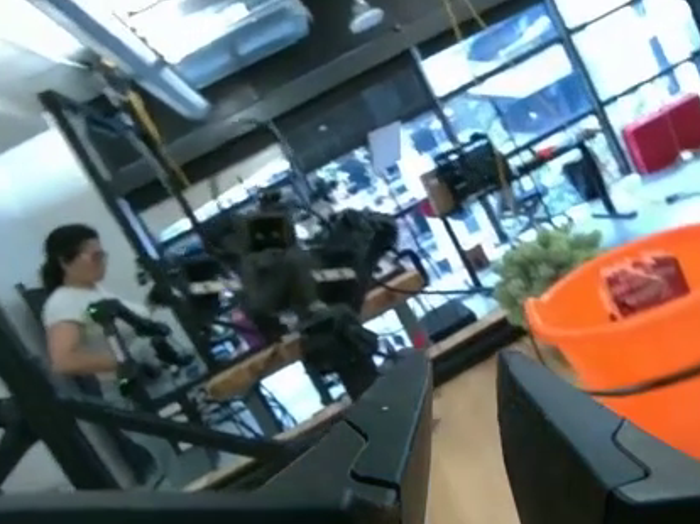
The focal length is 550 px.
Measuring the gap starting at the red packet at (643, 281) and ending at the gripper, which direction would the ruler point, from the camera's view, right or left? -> left
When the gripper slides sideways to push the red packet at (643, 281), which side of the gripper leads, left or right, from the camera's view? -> right
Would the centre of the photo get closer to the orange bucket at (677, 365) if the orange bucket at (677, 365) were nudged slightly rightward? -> no
